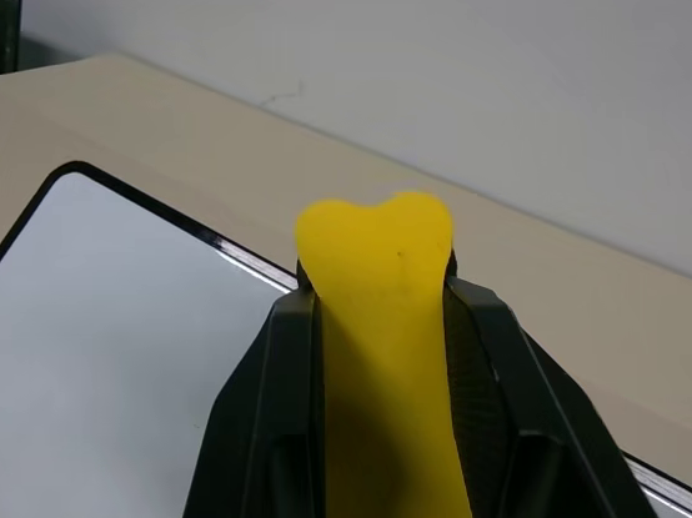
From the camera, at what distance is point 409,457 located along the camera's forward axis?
8.9 centimetres

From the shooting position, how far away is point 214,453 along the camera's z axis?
0.061 m

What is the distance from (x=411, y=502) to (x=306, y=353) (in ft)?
0.126

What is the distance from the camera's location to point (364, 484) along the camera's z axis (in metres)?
0.088

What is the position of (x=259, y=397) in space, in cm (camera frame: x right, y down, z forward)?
(-1.2, 1.9, 6.6)

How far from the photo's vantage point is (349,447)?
0.291 ft

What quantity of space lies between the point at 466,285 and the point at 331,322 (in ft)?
0.089

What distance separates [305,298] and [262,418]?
0.030 meters

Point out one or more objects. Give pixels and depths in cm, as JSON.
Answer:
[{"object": "eraser", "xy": [379, 328], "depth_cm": 9.2}]

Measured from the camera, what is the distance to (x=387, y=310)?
92 mm

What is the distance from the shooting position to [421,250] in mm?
98

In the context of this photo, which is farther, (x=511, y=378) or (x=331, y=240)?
(x=331, y=240)

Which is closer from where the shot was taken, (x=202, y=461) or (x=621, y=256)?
(x=202, y=461)

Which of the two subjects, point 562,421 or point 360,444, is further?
point 360,444

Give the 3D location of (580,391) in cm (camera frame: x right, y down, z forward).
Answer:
(3.2, 1.8, 6.9)

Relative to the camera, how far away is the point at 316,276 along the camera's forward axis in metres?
0.095

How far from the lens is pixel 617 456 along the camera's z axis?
0.063m

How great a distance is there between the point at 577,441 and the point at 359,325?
0.134ft
